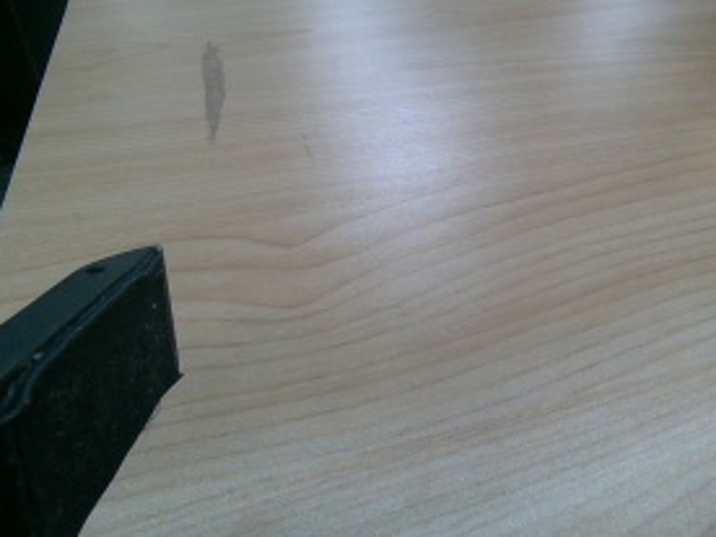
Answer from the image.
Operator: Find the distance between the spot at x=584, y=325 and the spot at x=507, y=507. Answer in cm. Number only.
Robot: 6.1
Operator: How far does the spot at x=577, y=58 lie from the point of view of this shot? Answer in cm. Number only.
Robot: 28.1
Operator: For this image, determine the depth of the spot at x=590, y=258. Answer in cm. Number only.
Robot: 18.1
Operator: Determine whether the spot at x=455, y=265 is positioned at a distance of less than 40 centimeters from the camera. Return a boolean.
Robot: true
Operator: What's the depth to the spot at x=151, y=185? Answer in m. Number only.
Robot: 0.222
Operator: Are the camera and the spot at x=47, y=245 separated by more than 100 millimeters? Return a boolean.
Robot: true
